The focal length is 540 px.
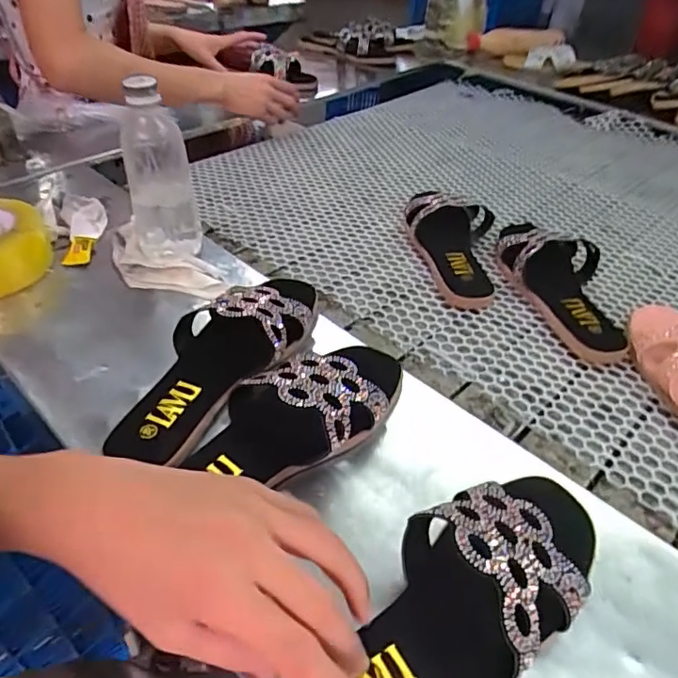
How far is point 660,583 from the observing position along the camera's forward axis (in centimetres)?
33.0

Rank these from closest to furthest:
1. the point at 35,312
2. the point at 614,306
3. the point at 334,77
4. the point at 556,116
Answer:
the point at 35,312 → the point at 614,306 → the point at 556,116 → the point at 334,77

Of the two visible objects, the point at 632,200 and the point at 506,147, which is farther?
the point at 506,147

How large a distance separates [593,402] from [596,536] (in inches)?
6.66

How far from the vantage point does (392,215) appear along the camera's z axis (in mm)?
740

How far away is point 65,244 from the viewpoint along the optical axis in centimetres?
61.0

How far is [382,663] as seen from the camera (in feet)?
0.93

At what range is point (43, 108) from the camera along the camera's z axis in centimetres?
83.2

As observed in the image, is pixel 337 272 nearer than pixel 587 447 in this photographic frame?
No

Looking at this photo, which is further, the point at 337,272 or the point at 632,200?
the point at 632,200

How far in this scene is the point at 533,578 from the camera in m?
0.29

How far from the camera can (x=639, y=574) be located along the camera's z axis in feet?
1.09

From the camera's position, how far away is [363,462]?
412 mm

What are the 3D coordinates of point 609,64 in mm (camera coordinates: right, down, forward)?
(523, -530, 1042)

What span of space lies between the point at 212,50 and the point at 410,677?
1.14 meters

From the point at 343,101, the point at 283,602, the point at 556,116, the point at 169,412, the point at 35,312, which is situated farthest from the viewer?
the point at 343,101

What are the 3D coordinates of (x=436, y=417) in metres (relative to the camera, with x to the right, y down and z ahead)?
(0.078, 0.063, 0.429)

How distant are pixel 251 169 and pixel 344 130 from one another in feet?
0.79

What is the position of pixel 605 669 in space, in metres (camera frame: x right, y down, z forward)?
(0.148, 0.183, 0.299)

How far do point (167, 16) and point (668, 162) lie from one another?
52.27 inches

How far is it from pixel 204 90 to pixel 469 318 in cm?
62.0

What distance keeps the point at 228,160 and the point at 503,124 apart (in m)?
0.51

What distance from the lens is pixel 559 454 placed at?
1.447 ft
